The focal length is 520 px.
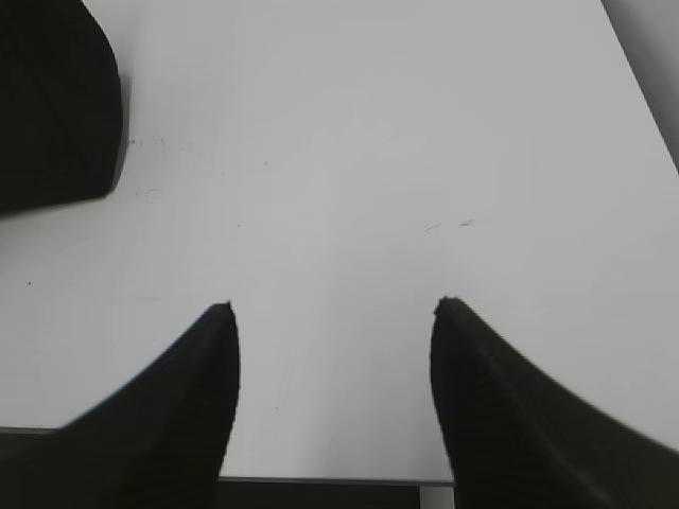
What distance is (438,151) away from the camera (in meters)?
0.43

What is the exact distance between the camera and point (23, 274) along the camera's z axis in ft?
1.23

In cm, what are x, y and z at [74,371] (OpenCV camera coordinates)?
(-17.0, 8.7, 33.4)

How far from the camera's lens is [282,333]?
34.6cm

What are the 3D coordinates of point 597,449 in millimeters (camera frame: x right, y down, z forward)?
(32, 27, 66)

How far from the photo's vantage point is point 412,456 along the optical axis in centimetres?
30.4

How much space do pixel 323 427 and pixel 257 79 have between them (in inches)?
12.53

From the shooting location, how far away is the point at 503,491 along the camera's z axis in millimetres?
79

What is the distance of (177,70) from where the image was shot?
492 millimetres

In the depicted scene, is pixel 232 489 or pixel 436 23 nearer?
pixel 232 489

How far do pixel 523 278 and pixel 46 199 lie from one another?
1.170ft

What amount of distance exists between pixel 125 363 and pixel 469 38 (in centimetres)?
41.8

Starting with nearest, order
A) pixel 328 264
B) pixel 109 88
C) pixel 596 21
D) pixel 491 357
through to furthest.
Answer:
pixel 491 357 < pixel 328 264 < pixel 109 88 < pixel 596 21

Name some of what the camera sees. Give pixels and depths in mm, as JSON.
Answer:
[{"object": "bag", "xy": [54, 107], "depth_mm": 352}]

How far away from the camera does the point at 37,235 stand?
1.284ft

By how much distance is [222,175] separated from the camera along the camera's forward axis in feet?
1.38

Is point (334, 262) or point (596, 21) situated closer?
point (334, 262)

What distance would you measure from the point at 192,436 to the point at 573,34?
544 millimetres
